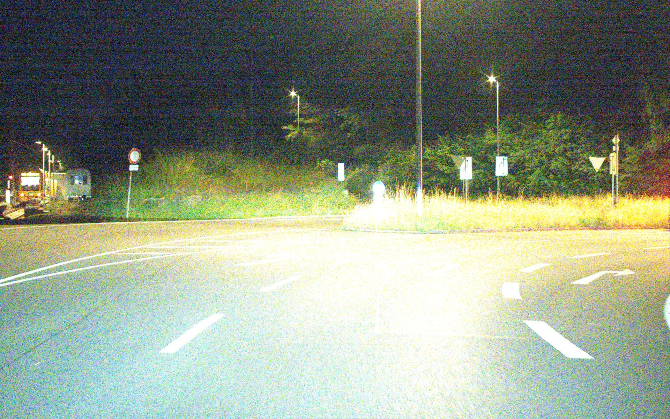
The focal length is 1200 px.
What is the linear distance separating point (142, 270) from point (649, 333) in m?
9.12

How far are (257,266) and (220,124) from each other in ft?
129

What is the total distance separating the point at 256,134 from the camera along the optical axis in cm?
6888

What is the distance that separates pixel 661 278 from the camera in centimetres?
2220

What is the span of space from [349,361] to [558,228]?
107ft

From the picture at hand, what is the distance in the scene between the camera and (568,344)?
12040 millimetres

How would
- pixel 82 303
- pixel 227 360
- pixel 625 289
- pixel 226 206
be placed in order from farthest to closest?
1. pixel 226 206
2. pixel 625 289
3. pixel 82 303
4. pixel 227 360

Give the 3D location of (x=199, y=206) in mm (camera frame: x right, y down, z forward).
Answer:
(-5230, 46, 46812)

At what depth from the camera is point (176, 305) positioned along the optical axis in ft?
47.7

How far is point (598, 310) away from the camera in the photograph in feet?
51.5

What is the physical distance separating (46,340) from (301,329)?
2.68 meters

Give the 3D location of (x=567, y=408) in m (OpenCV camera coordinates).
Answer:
(1.64, 1.41, 8.35)

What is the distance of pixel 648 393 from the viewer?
9.08m

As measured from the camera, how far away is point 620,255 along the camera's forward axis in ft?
98.9

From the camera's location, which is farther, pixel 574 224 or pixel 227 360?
pixel 574 224

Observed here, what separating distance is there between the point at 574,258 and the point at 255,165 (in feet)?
93.7

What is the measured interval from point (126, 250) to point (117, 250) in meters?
0.36

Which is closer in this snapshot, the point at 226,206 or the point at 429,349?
the point at 429,349

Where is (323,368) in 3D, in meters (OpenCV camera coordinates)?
(-0.08, 1.34, 9.88)

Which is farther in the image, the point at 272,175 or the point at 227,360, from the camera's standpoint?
the point at 272,175

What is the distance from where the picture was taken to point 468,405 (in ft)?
27.8

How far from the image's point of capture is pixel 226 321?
12989mm

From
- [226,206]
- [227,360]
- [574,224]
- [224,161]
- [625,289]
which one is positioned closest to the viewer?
[227,360]
